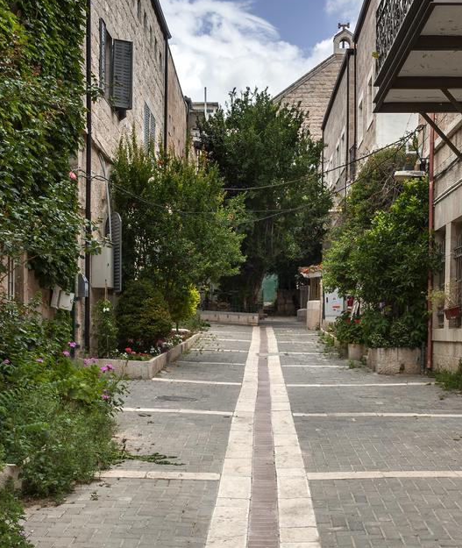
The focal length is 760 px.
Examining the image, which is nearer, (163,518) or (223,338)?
(163,518)

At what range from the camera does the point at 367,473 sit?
635 cm

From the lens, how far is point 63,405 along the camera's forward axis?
7.05 m

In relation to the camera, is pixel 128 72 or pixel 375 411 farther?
pixel 128 72

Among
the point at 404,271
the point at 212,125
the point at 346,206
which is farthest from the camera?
the point at 212,125

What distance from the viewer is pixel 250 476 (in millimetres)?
6340

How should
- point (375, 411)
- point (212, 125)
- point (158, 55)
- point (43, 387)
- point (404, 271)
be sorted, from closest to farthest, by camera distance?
point (43, 387) < point (375, 411) < point (404, 271) < point (158, 55) < point (212, 125)

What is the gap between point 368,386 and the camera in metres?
12.5

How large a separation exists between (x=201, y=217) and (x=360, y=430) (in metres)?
8.26

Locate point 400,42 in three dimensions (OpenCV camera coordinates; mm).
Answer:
(2007, -2745, 8752)

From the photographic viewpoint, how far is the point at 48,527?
4902 millimetres

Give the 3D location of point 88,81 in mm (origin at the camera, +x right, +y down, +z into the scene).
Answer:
(-1998, -2685, 10513)

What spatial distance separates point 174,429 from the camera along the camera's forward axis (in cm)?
837

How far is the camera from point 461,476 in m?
6.21

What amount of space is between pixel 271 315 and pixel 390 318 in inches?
1245

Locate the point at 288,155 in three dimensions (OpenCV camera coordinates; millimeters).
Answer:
(2563, -5244, 33167)

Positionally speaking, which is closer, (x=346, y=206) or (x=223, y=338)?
(x=346, y=206)

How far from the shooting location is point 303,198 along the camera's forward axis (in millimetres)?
33564

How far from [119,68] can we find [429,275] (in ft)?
24.2

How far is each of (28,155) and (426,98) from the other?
590 cm

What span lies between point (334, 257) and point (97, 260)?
588 cm

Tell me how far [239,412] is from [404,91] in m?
5.00
